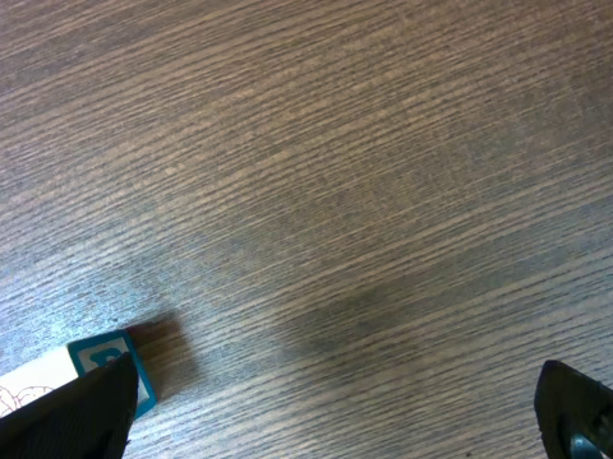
Looking through the camera, pixel x=593, y=112 is about 0.132 meters away.
From the viewpoint of this photo, pixel x=392, y=409 is 0.136 meters away.
The distance from the camera to pixel x=22, y=346 is 0.159 meters.
Of the two, pixel x=139, y=267 and pixel x=119, y=385, the one nearest the camera is pixel x=119, y=385.
